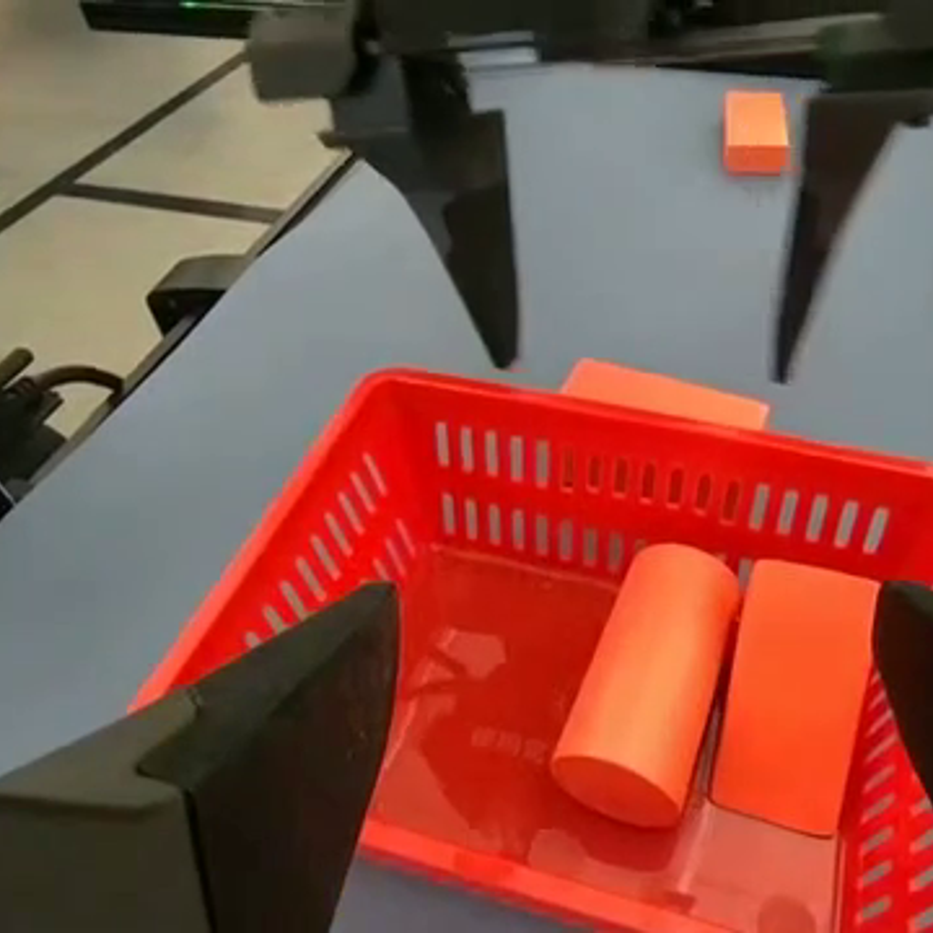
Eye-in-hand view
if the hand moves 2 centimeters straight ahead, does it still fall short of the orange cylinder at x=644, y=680 yes
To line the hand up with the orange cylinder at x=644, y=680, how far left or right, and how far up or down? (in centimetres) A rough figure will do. 1 centimeter to the right, 5 centimeters down
